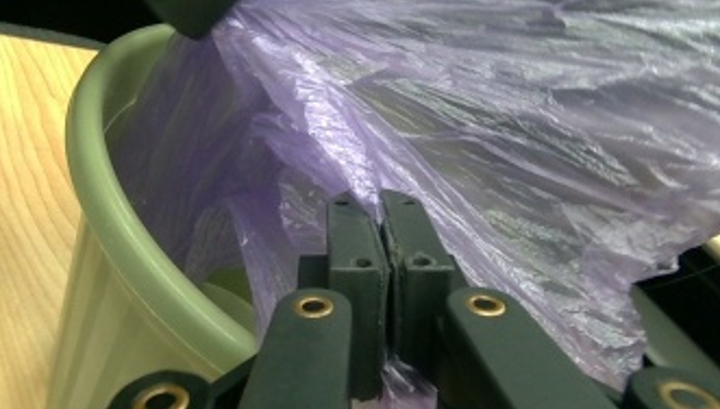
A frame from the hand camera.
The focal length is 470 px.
bag (x, y): (523,103)
the spot at pixel (440,336) to the spot at pixel (433,183) straight line: 7.8 centimetres.
